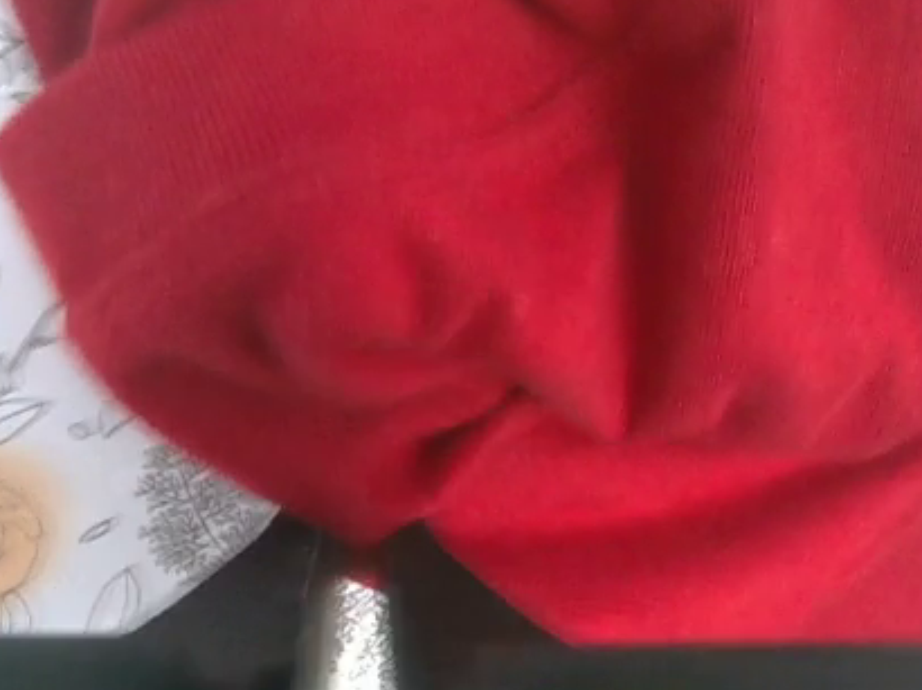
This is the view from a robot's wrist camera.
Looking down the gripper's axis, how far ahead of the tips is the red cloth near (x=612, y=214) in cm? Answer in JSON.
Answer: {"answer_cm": 0.8}
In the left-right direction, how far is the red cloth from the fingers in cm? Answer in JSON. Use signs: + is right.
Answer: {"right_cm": 3.4}
